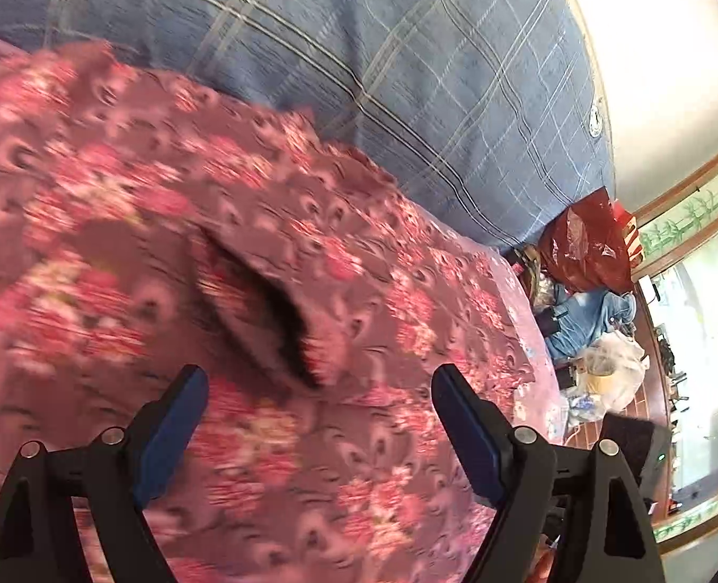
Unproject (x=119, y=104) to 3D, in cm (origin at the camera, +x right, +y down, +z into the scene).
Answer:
(-13.7, -11.0, 12.7)

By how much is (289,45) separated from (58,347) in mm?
247

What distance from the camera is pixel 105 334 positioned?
9.2 cm

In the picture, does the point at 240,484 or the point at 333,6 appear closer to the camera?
the point at 240,484

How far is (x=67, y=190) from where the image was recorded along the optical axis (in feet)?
0.304

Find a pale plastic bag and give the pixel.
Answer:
(607, 368)

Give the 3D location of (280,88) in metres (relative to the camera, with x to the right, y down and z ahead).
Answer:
(-0.061, -0.166, 0.222)

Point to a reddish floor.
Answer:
(649, 336)

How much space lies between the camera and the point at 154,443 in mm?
64

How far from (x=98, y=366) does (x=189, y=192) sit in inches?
3.88

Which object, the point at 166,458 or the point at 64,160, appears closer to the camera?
the point at 166,458

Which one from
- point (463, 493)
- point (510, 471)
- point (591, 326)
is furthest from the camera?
point (591, 326)

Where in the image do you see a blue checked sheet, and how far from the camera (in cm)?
[337,39], 20.4 cm

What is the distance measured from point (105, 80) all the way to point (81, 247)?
0.119m

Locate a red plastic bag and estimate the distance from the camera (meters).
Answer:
(586, 241), 0.603 meters

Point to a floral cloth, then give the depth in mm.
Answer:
(135, 188), 121 mm

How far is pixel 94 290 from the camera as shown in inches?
3.65

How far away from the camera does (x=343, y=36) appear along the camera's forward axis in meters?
0.203

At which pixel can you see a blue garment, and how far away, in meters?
[586,320], 0.649 meters

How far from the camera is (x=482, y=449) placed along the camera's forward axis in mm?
75

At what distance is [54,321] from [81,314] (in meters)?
0.012

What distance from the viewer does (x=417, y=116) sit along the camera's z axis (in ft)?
0.967

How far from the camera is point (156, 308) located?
11.1cm
